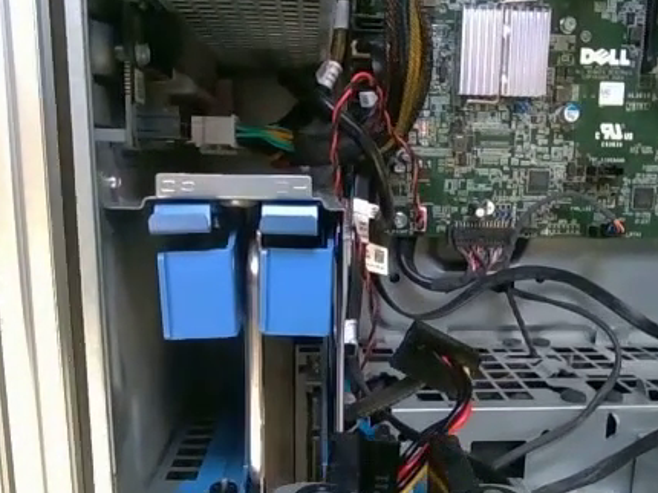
So how far away from us is the surface at 138,86 in this picture? About 7.4in.
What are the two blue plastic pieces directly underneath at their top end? A grey metal bracket
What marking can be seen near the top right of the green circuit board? The word DELL is printed there in white letters.
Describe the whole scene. The photo looks into an open computer case with a green circuit board at the upper right and two blue plastic drive caddies on the left. Black, red and yellow cables run through the middle, and a perforated metal panel sits at the lower right.
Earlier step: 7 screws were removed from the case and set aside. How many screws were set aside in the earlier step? 7 screws
how far away is the disk near 297,293 from the surface at 138,86 About 3.1in.
